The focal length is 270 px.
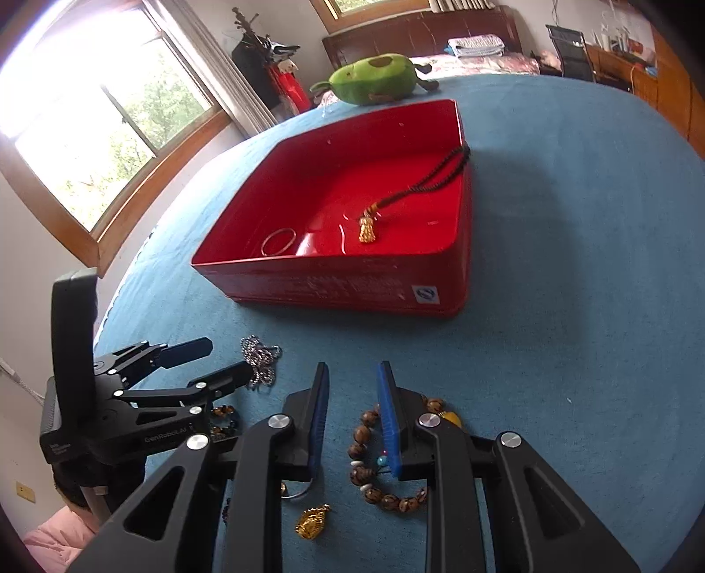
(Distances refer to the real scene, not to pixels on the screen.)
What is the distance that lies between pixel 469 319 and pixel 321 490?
154 mm

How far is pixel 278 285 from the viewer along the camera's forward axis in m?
0.21

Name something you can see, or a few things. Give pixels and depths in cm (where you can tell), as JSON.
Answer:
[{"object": "blue cloth", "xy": [573, 264], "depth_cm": 15.4}, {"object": "silver bangle", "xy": [277, 241]}, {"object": "silver ball chain", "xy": [260, 359]}, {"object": "gold pendant", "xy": [368, 227], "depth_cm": 24.6}, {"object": "wooden bead bracelet", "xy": [378, 462]}, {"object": "gold charm", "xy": [313, 522], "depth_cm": 13.3}]

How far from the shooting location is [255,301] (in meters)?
0.25

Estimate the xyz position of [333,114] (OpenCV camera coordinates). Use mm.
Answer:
(-42, -416, 503)

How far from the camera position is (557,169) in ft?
0.65

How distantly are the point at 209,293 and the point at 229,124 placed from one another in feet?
6.49

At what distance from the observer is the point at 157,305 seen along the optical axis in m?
0.38

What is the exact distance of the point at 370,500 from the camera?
12.9 centimetres

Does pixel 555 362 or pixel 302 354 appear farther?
pixel 302 354

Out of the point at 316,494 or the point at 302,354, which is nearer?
the point at 316,494

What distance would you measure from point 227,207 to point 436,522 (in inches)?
12.68

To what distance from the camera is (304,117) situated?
59.8 centimetres

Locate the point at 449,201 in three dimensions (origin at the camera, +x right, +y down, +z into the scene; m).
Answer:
(0.092, -0.094, 0.233)

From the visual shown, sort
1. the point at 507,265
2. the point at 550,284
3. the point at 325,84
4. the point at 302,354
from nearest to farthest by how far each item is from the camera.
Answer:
the point at 550,284 < the point at 507,265 < the point at 302,354 < the point at 325,84

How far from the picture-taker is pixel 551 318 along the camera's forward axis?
146mm

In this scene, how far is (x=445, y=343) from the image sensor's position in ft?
0.56

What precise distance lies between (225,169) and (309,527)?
0.78m
